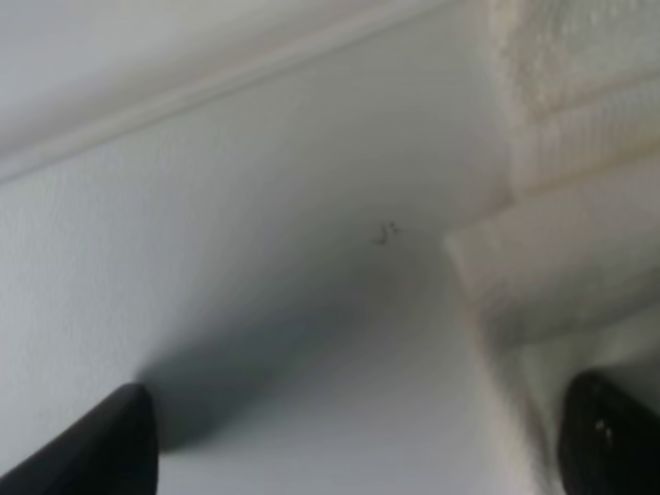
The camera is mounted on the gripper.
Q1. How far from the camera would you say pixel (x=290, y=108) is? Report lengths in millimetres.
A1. 99 mm

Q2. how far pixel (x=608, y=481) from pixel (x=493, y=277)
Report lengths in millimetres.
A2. 34 mm

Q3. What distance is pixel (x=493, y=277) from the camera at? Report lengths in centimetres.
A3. 10.6 cm

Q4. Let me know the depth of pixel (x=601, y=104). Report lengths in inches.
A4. 3.9 in

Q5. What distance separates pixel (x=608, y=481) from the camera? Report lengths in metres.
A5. 0.091 m

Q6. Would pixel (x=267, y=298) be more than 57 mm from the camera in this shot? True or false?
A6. true

